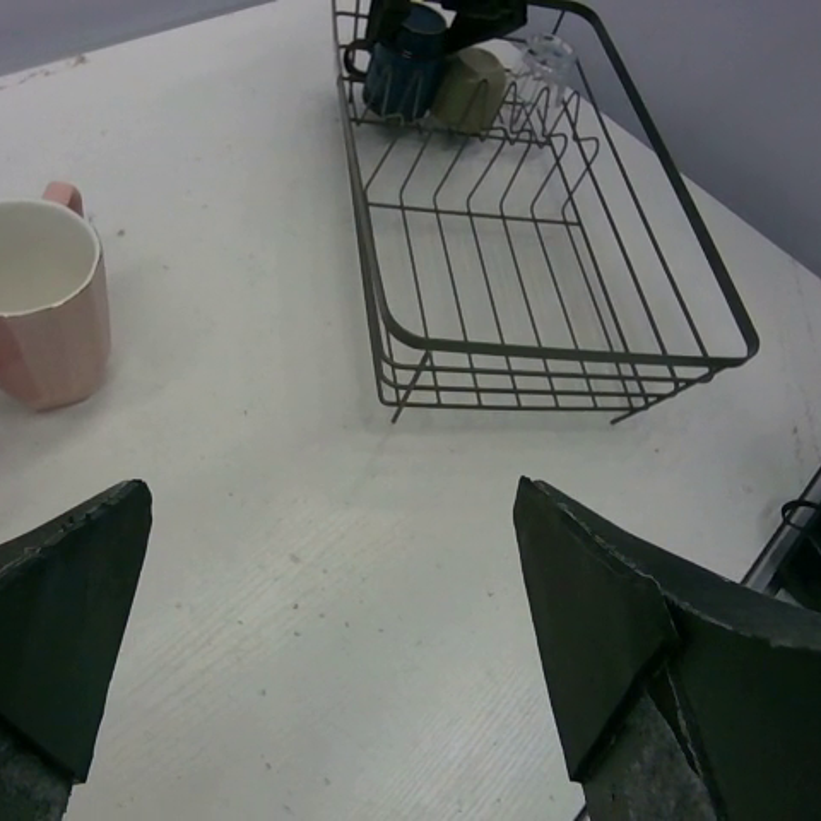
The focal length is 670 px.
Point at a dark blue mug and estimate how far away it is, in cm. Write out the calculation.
Position in the image: (404, 76)
Opposite edges: (363, 94), (444, 42)
Span in pixels = sqrt((444 - 363)**2 + (94 - 42)**2) = 96 px
Actual span ~ 8.4 cm
Depth = focal length * actual span / span in pixels = 670 * 8.4 / 96 = 58.6 cm
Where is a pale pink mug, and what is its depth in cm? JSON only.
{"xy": [16, 265], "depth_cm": 37.4}
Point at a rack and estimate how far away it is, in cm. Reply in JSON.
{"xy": [544, 272], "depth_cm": 57.8}
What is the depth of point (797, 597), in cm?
45.7
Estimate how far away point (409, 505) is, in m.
0.440
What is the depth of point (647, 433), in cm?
51.4
